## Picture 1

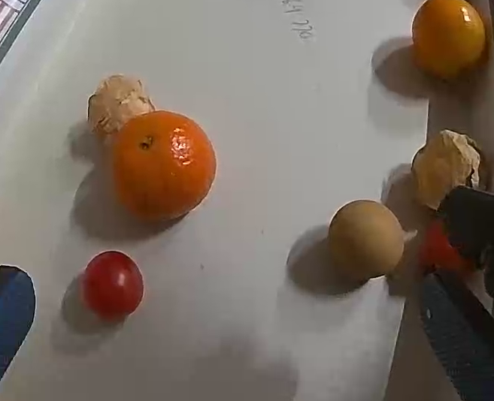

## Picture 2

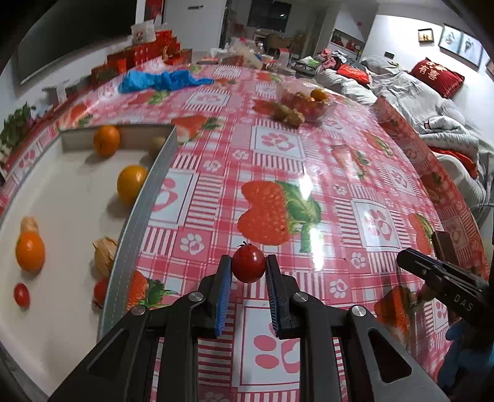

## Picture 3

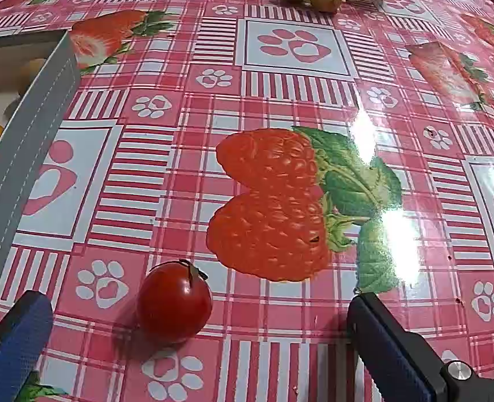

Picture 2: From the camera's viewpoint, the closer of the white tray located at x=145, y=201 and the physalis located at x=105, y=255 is the physalis.
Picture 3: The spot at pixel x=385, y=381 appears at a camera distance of 8 cm.
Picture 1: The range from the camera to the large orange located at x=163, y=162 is 15 cm.
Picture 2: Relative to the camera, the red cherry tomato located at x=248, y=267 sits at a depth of 11 cm.
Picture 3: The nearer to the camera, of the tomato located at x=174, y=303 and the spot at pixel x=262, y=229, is the tomato located at x=174, y=303.
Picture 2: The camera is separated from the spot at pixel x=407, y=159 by 35 cm.
